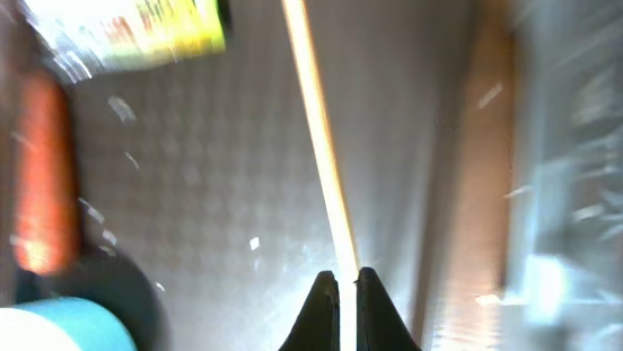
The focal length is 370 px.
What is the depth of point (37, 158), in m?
0.25
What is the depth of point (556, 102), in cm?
20.4
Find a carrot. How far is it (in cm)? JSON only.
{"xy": [45, 219], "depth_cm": 24.2}
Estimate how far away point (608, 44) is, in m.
0.20
